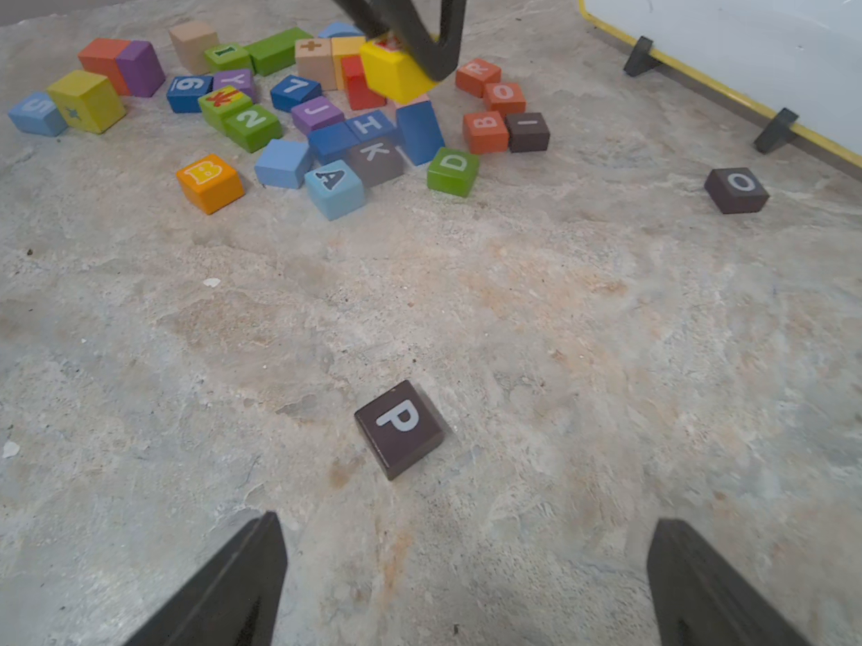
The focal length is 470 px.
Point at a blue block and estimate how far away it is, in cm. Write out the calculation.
Position in the image: (334, 186)
Endpoints: (325, 166), (347, 213)
Apparent size = sqrt((347 - 325)**2 + (213 - 166)**2) = 52 px
True size ~ 3.4 cm
Depth = focal length * true size / apparent size = 470 * 3.4 / 52 = 30.7 cm
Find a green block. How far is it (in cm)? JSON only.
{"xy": [454, 169], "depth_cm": 33.6}
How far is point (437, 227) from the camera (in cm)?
32.0
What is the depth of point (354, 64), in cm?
38.9
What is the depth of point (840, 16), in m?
0.35
